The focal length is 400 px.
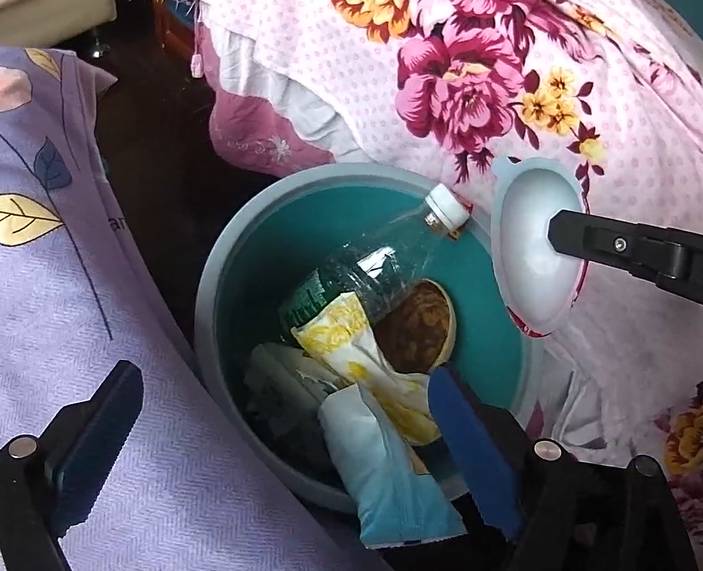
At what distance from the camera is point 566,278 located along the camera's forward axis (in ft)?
0.52

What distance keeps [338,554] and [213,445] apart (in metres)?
0.07

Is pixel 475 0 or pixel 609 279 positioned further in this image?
pixel 609 279

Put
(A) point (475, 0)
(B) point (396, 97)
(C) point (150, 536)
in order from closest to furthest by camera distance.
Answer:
1. (C) point (150, 536)
2. (A) point (475, 0)
3. (B) point (396, 97)

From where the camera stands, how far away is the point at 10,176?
0.15 meters

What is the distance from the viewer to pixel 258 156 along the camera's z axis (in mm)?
553

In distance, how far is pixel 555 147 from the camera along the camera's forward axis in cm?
26.0

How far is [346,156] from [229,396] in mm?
335

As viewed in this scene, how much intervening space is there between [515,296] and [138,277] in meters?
0.21

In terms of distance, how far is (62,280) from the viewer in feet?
0.46

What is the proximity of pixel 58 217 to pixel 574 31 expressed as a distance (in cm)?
39.4

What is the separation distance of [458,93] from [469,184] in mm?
76

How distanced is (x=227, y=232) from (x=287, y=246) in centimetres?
7.0

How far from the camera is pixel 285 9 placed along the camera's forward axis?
12.92 inches

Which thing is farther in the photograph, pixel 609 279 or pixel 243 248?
pixel 609 279

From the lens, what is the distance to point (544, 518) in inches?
2.22

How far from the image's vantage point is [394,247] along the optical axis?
292mm

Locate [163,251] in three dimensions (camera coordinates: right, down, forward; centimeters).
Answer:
(-37.0, -6.7, 72.5)

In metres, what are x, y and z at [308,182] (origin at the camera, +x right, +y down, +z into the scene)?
(-0.028, -0.070, 0.267)

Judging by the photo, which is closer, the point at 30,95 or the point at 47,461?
the point at 47,461

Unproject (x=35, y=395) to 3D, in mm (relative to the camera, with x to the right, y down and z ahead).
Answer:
(-127, 49, 122)

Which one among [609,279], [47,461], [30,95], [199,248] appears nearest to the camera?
[47,461]

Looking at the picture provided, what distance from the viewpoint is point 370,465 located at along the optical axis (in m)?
0.20
